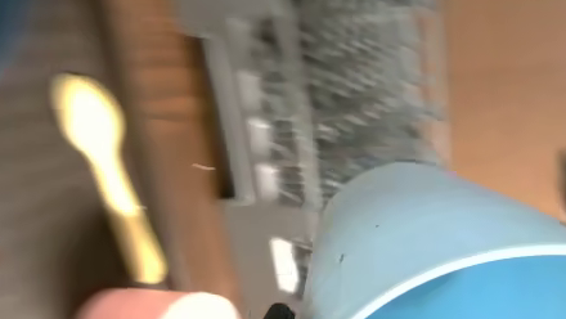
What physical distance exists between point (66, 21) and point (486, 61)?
0.765m

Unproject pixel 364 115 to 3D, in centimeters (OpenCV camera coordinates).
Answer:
(12.4, -6.6, 63.1)

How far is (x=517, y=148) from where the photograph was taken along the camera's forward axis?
82.9 cm

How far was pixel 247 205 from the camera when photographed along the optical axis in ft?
1.244

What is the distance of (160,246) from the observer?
339 mm

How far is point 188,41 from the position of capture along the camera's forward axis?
0.371m

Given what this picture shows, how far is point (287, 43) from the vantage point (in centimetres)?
31.8

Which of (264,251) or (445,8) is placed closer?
(264,251)

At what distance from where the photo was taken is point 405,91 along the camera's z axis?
72.6 centimetres

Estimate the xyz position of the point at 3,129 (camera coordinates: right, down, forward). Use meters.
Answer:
(-0.161, -0.017, 0.245)

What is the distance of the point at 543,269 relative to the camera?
4.35 inches

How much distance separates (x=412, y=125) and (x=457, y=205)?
2.239 ft

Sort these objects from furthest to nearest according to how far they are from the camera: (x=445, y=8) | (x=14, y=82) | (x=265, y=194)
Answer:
1. (x=445, y=8)
2. (x=265, y=194)
3. (x=14, y=82)

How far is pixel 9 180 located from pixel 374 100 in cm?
52.2

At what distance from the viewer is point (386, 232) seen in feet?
0.287

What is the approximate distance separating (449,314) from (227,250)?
0.303 metres

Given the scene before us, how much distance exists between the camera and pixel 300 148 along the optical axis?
1.112ft

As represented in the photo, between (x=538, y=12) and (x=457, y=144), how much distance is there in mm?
287

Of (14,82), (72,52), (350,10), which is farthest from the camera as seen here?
(350,10)

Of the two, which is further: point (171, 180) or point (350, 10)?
point (350, 10)

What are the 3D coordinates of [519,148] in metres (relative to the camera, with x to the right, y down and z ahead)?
(0.477, -0.022, 0.827)

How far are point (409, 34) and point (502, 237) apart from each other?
708 mm
